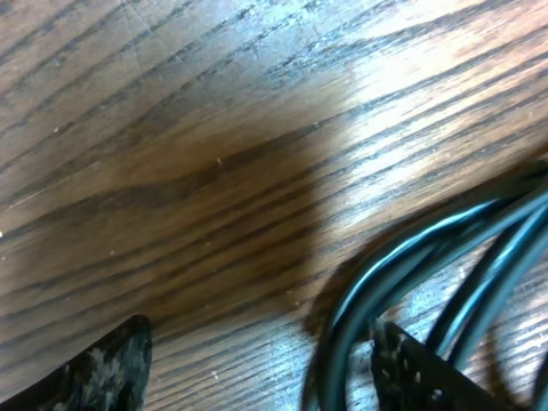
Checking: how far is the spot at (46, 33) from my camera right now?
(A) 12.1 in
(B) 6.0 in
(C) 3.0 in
(C) 3.0 in
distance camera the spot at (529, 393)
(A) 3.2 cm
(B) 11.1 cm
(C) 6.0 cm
(B) 11.1 cm
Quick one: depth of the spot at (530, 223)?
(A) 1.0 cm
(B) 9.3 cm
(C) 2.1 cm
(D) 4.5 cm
(B) 9.3 cm
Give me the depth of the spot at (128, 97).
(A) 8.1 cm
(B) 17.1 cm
(A) 8.1 cm
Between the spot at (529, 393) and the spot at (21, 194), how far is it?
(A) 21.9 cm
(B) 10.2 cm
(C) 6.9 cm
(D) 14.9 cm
(D) 14.9 cm
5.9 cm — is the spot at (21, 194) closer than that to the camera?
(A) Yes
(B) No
(B) No
